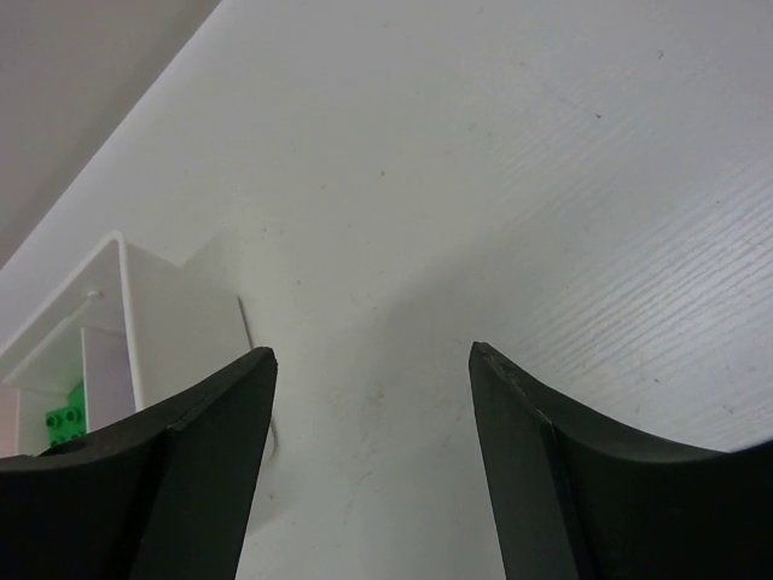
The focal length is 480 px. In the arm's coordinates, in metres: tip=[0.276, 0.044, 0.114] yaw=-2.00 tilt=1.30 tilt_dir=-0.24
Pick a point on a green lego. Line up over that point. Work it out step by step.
Green lego: at (65, 422)
Going straight down, the gripper lands at: (493, 394)
Error right in the picture ≈ -0.289 m
Error up in the picture ≈ 0.002 m
Picture right, in the arm's axes = (cos(yaw), sin(yaw)) = (cos(-2.00), sin(-2.00)) = (-0.416, -0.909)
Picture up, in the arm's axes = (-sin(yaw), cos(yaw)) = (0.909, -0.416)
Move = error right × picture right + error up × picture up = -0.289 × (-0.416, -0.909) + 0.002 × (0.909, -0.416) = (0.122, 0.262) m
Goal = tip + move = (0.276, 0.044) + (0.122, 0.262) = (0.398, 0.306) m
Length of the move = √(0.122² + 0.262²) = 0.289 m
Lined up before moving (within 0.02 m)? 0.289 ≥ 0.02, so no
